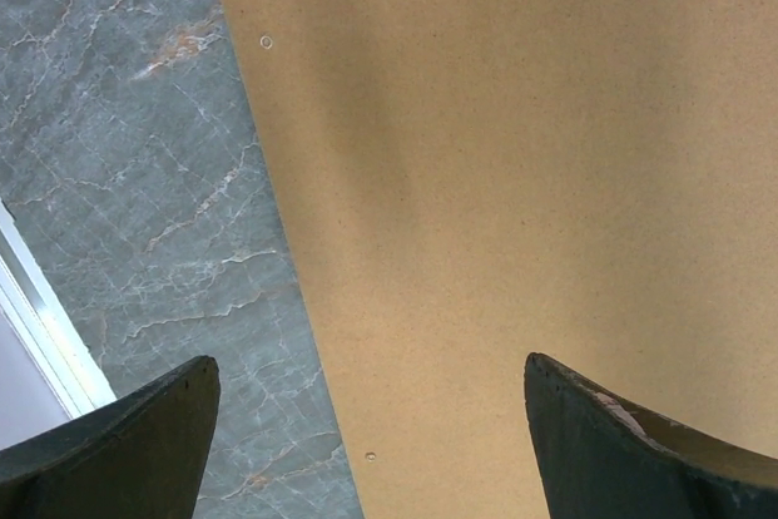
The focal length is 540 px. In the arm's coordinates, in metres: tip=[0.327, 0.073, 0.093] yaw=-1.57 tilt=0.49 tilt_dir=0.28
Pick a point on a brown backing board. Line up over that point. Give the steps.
Brown backing board: pixel (586, 173)
Where the gripper would land: (398, 264)
Gap right in the image ~ 0.069 m
Gap up in the image ~ 0.039 m
Image right, in the arm's axes = (cos(yaw), sin(yaw)) = (cos(-1.57), sin(-1.57)) = (0.001, -1.000)
Image up, in the arm's axes = (-sin(yaw), cos(yaw)) = (1.000, 0.001)
Move = gap right * image right + gap up * image up = 0.069 * (0.001, -1.000) + 0.039 * (1.000, 0.001) = (0.039, -0.069) m
Goal = tip + move = (0.327, 0.073) + (0.039, -0.069) = (0.366, 0.004) m
Length of the move = sqrt(0.039**2 + (-0.069)**2) = 0.079 m
Lined up before moving (within 0.02 m)? 0.079 >= 0.02, so no
